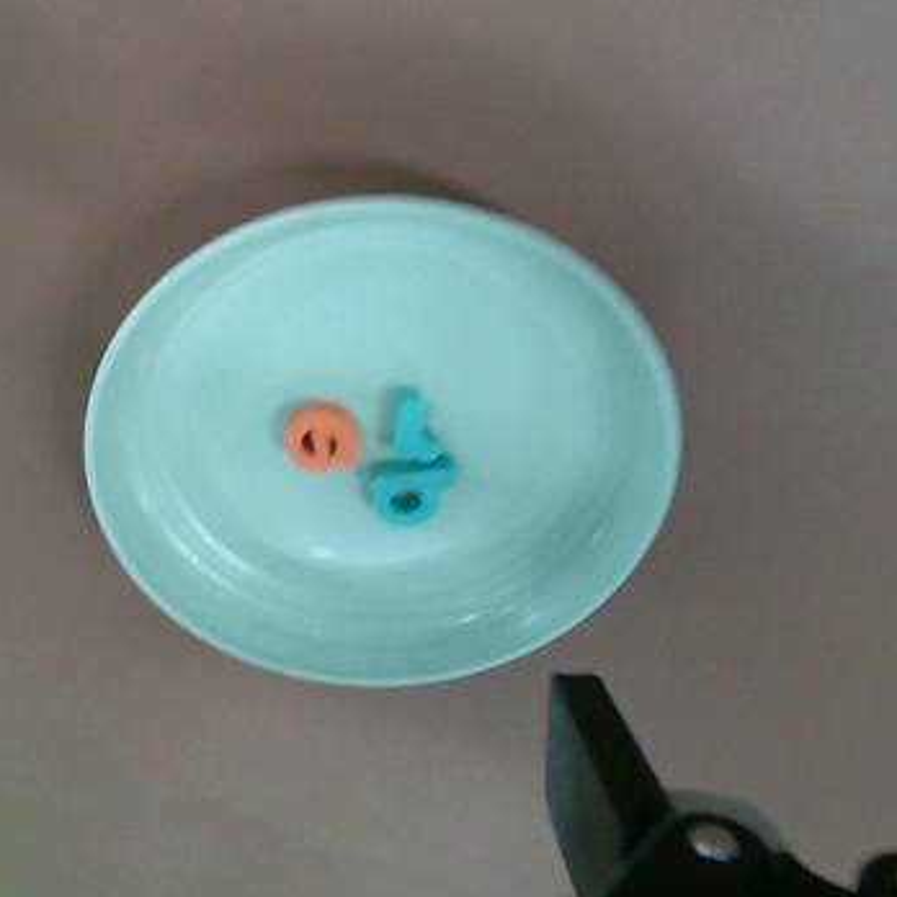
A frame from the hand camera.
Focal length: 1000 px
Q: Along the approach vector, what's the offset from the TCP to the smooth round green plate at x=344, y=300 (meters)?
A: 0.171
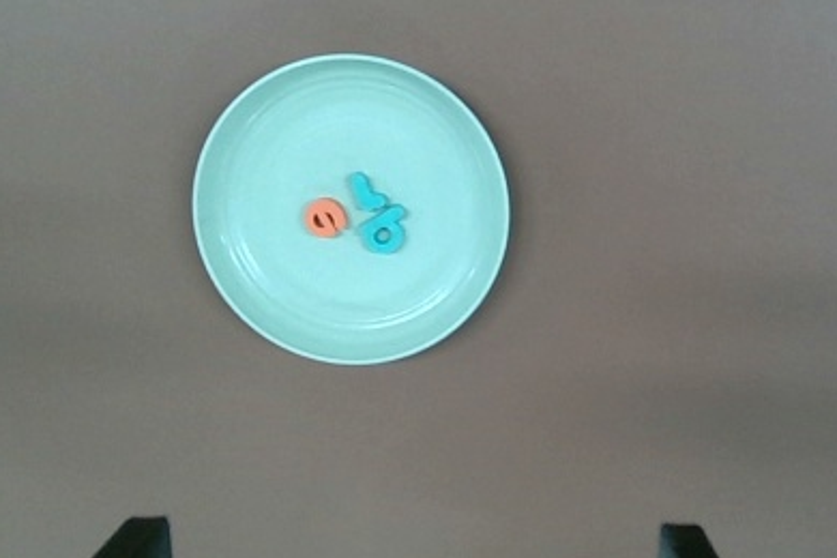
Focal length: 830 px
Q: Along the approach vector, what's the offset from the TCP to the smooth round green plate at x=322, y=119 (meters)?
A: 0.375
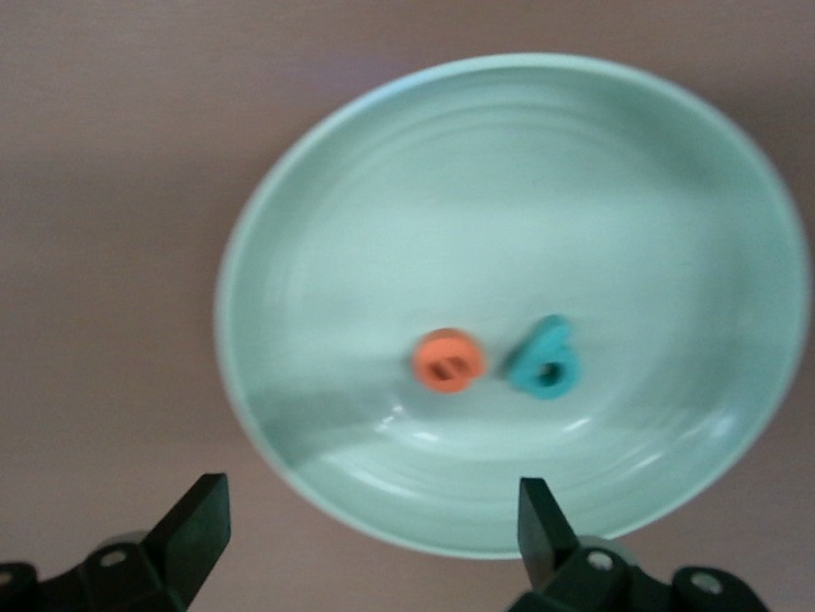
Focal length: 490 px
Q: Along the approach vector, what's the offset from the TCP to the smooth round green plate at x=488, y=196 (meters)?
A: 0.013
